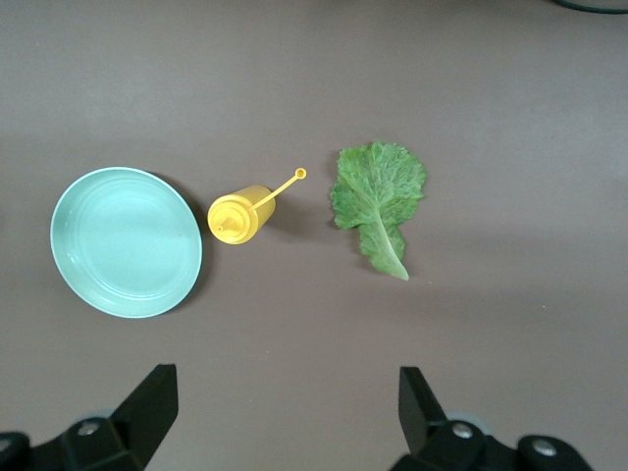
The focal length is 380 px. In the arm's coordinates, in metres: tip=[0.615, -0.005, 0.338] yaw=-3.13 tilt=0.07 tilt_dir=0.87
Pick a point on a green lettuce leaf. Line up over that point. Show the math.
Green lettuce leaf: pixel (376, 195)
Spot straight below the gripper: (317, 239)
Offset right in the image ~ 0.073 m
Offset up in the image ~ 0.057 m
Image right, in the arm's axes = (cos(yaw), sin(yaw)) = (cos(-3.13), sin(-3.13)) = (-1.000, -0.012)
Image up, in the arm's axes = (-sin(yaw), cos(yaw)) = (0.012, -1.000)
Move = offset right * image right + offset up * image up = 0.073 * (-1.000, -0.012) + 0.057 * (0.012, -1.000) = (-0.072, -0.058) m
New position = tip + move = (0.615, -0.005) + (-0.072, -0.058) = (0.543, -0.063) m
Length of the move = sqrt((-0.072)**2 + (-0.058)**2) = 0.092 m
Lined up already (within 0.02 m)? 0.092 >= 0.02, so no
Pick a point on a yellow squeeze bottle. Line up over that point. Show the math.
Yellow squeeze bottle: pixel (236, 215)
Spot straight below the gripper: (317, 239)
Offset right in the image ~ -0.066 m
Offset up in the image ~ 0.050 m
Image right, in the arm's axes = (cos(yaw), sin(yaw)) = (cos(-3.13), sin(-3.13)) = (-1.000, -0.012)
Image up, in the arm's axes = (-sin(yaw), cos(yaw)) = (0.012, -1.000)
Move = offset right * image right + offset up * image up = -0.066 * (-1.000, -0.012) + 0.050 * (0.012, -1.000) = (0.067, -0.049) m
New position = tip + move = (0.615, -0.005) + (0.067, -0.049) = (0.682, -0.054) m
Length of the move = sqrt(0.067**2 + (-0.049)**2) = 0.083 m
Lined up already (within 0.02 m)? 0.083 >= 0.02, so no
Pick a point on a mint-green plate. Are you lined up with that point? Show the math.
Mint-green plate: pixel (125, 235)
Spot straight below the gripper: (317, 239)
Offset right in the image ~ -0.254 m
Offset up in the image ~ 0.009 m
Image right, in the arm's axes = (cos(yaw), sin(yaw)) = (cos(-3.13), sin(-3.13)) = (-1.000, -0.012)
Image up, in the arm's axes = (-sin(yaw), cos(yaw)) = (0.012, -1.000)
Move = offset right * image right + offset up * image up = -0.254 * (-1.000, -0.012) + 0.009 * (0.012, -1.000) = (0.254, -0.006) m
New position = tip + move = (0.615, -0.005) + (0.254, -0.006) = (0.869, -0.011) m
Length of the move = sqrt(0.254**2 + (-0.006)**2) = 0.254 m
Lined up (within 0.02 m)? 0.254 >= 0.02, so no
